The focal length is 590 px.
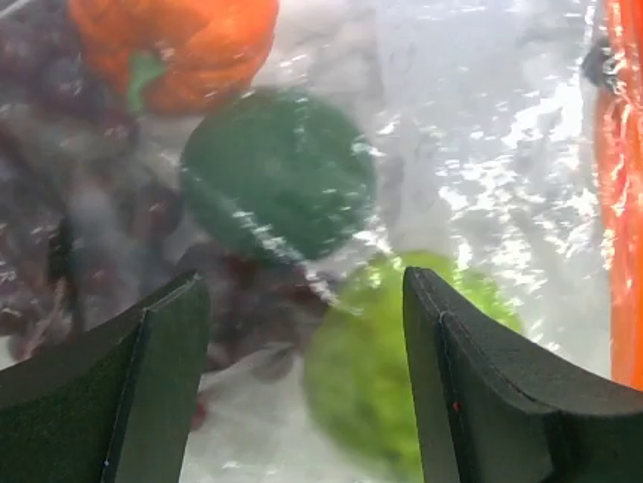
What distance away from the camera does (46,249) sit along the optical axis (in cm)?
21.0

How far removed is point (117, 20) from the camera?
20.3cm

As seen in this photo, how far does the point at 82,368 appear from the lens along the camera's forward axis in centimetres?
8.4

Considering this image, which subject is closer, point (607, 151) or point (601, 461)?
point (601, 461)

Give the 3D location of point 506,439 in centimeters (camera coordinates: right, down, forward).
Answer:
(2.1, 2.2, 6.6)

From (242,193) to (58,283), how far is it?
75mm

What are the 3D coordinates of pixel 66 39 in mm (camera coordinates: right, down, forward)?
(-95, -75, 213)

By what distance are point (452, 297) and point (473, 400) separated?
39mm

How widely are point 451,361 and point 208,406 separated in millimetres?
195

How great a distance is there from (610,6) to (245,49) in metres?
0.116

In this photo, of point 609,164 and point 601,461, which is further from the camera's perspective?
point 609,164

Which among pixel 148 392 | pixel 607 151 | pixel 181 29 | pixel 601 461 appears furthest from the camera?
pixel 181 29

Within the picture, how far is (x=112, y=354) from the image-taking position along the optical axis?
0.297 ft

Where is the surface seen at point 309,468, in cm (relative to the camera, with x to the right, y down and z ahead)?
(-0.6, 10.8, 28.6)

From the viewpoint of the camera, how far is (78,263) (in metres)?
0.211

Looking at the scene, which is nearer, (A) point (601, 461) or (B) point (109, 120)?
(A) point (601, 461)

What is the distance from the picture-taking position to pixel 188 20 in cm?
19.6

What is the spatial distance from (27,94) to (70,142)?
24mm

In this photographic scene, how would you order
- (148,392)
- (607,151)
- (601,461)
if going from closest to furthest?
(601,461) → (148,392) → (607,151)

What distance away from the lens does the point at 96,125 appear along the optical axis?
211 millimetres

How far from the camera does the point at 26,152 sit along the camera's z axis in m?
0.210

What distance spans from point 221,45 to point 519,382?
0.160 metres

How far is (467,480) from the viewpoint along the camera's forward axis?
0.085 metres
